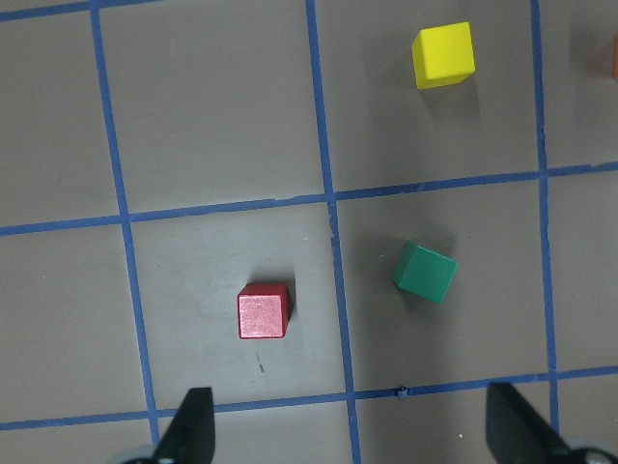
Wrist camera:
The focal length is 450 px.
How far is the red block at (265, 308) laterally from where the fingertips are? Round it.
0.06 meters to the left or so.

Compute the distance along the gripper's forward axis from the finger tips to the red block at (265, 308). Round it.
Around 0.31 meters forward.

